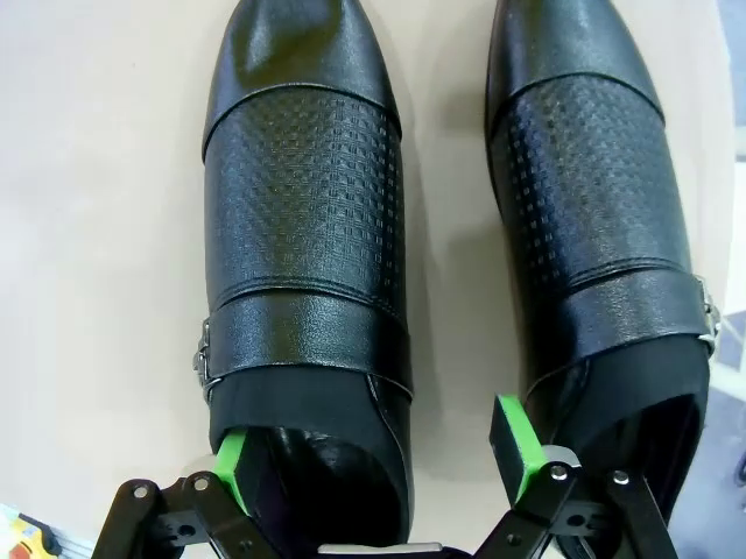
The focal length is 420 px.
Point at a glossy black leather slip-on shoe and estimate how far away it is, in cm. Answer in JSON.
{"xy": [309, 352], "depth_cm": 11.5}
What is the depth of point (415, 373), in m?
0.210
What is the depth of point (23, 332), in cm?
22.7
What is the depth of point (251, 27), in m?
0.140
